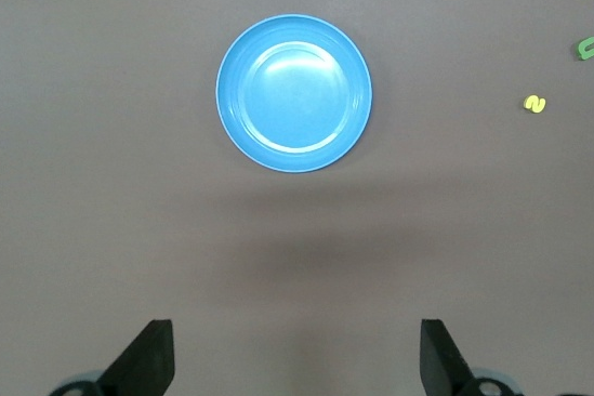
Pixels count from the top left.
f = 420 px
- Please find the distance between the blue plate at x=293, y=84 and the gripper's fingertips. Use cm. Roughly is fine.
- Approximately 42 centimetres
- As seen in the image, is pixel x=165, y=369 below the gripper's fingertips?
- Yes
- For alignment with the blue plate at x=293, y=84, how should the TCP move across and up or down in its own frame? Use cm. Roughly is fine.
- Left: 3 centimetres, up: 14 centimetres
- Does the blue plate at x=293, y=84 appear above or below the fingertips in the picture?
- Above
